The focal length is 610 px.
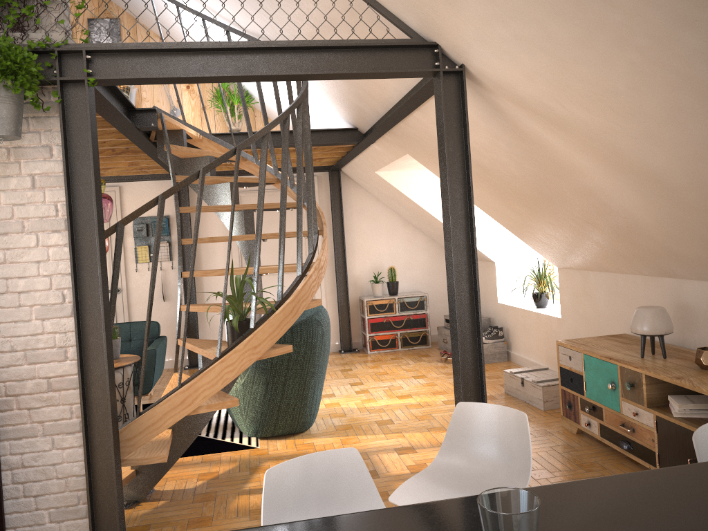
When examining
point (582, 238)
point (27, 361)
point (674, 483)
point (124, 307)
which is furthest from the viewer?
point (124, 307)

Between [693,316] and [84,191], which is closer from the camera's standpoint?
[84,191]

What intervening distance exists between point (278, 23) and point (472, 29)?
204cm

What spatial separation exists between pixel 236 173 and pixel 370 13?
1.17 m

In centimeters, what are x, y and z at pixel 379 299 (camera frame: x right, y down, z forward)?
(33, 76, 773)

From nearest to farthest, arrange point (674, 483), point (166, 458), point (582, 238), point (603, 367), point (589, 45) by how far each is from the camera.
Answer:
1. point (674, 483)
2. point (589, 45)
3. point (166, 458)
4. point (603, 367)
5. point (582, 238)

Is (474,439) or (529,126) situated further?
(529,126)

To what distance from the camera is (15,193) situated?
2982 millimetres

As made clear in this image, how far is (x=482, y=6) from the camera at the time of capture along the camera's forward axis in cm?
268

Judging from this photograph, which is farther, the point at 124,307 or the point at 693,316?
the point at 124,307

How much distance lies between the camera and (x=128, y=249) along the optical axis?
24.9ft

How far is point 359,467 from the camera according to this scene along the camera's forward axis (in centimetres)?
188

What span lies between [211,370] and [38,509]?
104 cm

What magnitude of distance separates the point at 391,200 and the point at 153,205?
183 inches

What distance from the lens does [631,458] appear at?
3688 mm

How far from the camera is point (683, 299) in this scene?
401cm

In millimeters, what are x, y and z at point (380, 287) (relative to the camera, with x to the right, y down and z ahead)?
(338, 615, 7773)

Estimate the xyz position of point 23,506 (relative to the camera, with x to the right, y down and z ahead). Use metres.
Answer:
(-1.61, 1.30, 2.98)

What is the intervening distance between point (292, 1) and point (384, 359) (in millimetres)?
4548

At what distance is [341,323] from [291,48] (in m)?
5.18

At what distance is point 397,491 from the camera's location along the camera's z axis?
211 cm

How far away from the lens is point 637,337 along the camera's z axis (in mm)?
4446

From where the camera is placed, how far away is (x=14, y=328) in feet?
9.78
